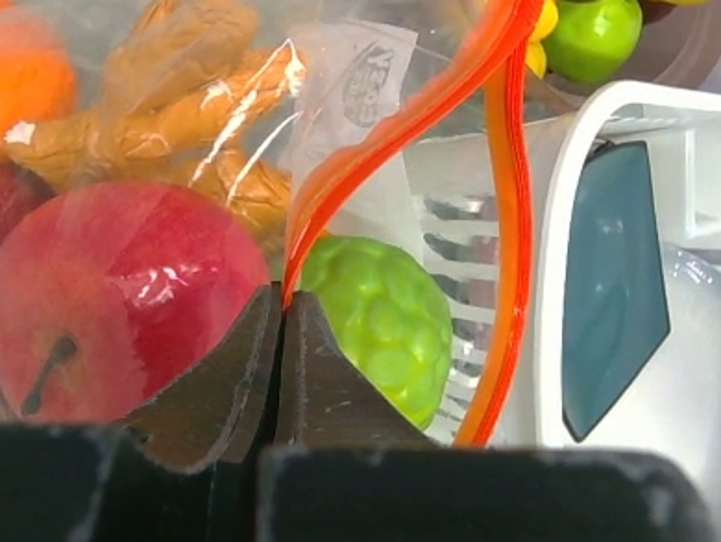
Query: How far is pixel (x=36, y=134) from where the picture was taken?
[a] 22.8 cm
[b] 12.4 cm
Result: a
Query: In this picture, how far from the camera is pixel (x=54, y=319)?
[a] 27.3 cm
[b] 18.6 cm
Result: b
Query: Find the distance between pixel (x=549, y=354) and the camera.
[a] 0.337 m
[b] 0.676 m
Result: a
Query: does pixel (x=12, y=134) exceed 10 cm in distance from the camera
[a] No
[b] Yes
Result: b
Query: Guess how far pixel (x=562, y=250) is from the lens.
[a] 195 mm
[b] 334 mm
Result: b
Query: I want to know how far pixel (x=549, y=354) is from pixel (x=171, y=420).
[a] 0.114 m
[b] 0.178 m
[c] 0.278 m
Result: c
